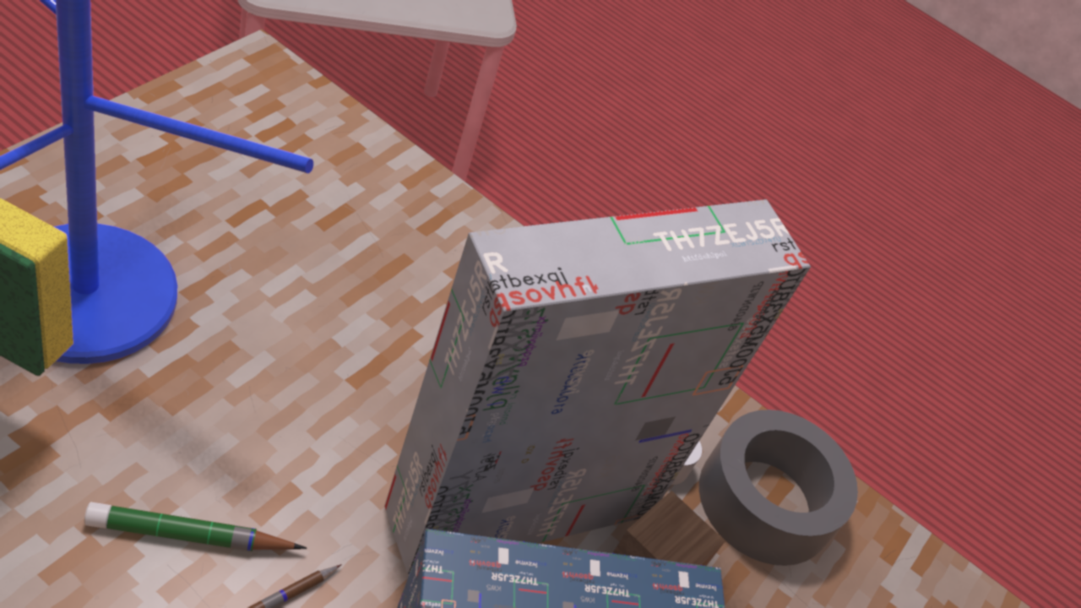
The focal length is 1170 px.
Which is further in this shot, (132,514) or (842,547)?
(842,547)

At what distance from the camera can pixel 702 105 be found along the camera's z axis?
2.671 metres

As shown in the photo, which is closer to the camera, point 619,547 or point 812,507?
point 619,547

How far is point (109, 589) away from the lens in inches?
30.36

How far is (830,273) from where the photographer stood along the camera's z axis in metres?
2.410

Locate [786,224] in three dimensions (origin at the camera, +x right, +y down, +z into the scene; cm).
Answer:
(52.0, -16.9, 247.5)

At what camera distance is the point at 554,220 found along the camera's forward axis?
229.8cm

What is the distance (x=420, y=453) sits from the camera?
2.534 ft

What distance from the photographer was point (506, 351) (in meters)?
0.649

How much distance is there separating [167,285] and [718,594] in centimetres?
51.6

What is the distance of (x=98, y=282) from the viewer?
0.902 m

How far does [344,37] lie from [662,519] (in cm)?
186.5

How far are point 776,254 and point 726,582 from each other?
313 mm

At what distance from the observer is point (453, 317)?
686 mm

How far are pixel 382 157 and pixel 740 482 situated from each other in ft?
1.497

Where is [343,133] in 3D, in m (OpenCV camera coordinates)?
(-0.187, -0.161, 1.110)

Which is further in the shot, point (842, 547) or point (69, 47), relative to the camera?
point (842, 547)

